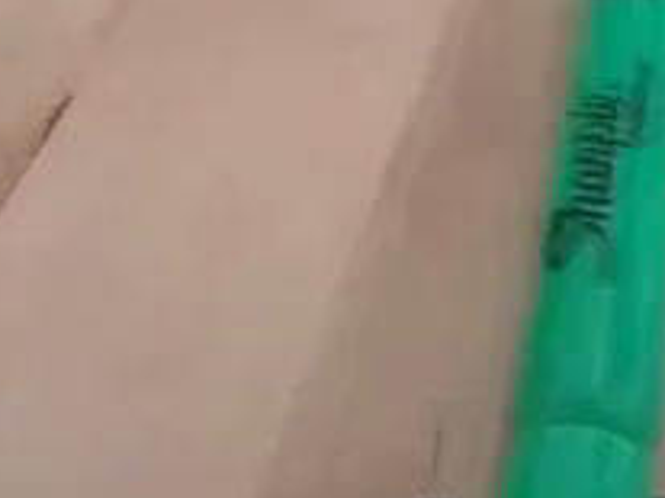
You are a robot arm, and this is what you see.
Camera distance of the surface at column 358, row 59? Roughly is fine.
14 cm.

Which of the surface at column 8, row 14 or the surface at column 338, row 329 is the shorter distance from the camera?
The surface at column 338, row 329.

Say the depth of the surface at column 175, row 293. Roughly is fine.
12 cm.

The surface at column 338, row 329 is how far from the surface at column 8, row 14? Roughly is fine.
7 cm.

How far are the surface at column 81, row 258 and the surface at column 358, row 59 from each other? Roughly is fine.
4 cm.

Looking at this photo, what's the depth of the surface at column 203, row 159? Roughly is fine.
13 cm.

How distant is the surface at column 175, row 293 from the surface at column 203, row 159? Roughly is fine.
2 cm.

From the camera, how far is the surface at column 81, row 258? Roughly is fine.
13 cm.

